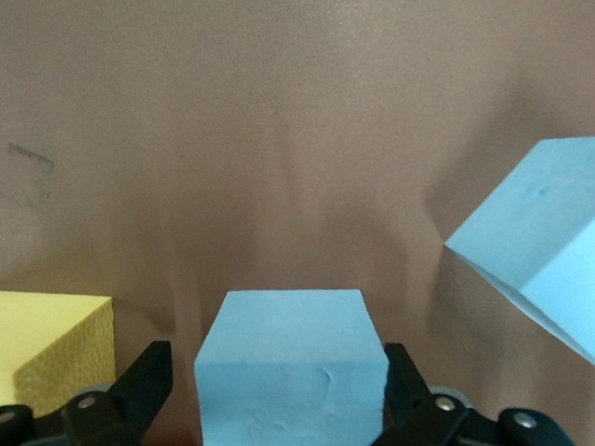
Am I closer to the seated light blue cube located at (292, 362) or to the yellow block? The seated light blue cube is nearer.
